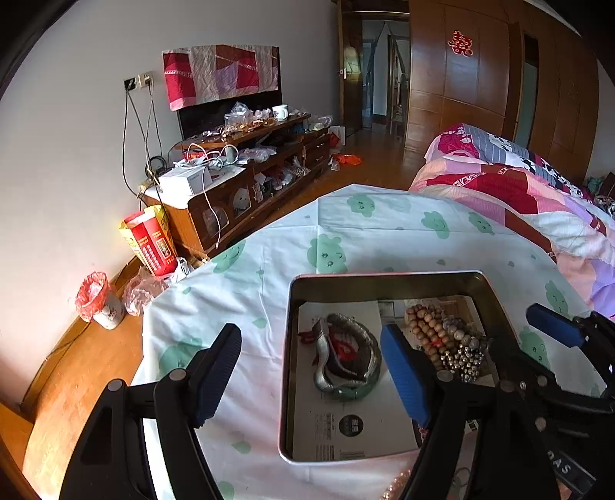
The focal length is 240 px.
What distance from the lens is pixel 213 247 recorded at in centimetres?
107.5

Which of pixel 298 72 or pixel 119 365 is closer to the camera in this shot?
pixel 119 365

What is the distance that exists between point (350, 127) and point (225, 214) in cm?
266.6

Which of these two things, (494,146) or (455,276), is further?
(494,146)

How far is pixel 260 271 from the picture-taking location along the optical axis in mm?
258

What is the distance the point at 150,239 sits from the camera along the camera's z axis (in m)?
0.94

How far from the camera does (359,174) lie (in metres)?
1.94

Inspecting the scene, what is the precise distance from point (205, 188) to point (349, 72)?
9.044 feet

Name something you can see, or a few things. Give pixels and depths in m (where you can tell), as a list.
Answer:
- cluttered wooden cabinet (246, 180): 1.146 m
- pinkish bead strand (396, 484)
- metal tin (294, 292)
- green jade bangle (346, 357)
- pink patchwork quilt (519, 192)
- green-patterned cloth (269, 246): 0.287 m

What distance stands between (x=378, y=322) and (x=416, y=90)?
9.749 feet

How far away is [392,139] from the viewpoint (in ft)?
10.26

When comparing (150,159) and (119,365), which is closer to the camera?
(119,365)

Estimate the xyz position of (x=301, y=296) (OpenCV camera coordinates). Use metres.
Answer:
(-0.008, 0.029, 0.219)

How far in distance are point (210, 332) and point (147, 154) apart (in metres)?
1.23

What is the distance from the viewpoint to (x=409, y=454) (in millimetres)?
96

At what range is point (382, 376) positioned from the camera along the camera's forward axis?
0.578ft

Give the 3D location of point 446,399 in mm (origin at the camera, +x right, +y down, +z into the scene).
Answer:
(44, 43, 57)

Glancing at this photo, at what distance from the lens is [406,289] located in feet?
0.71
